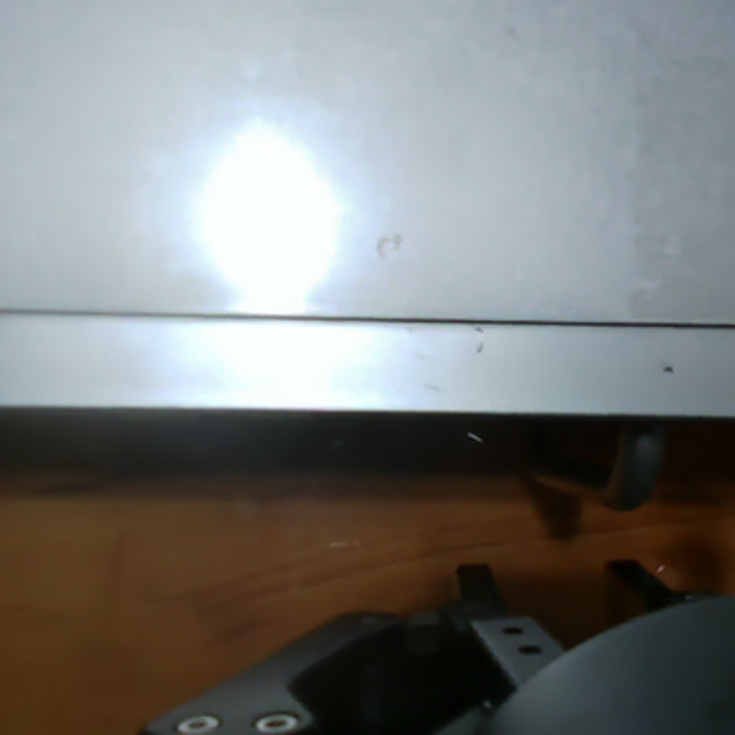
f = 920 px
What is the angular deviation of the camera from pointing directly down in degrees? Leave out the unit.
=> 3
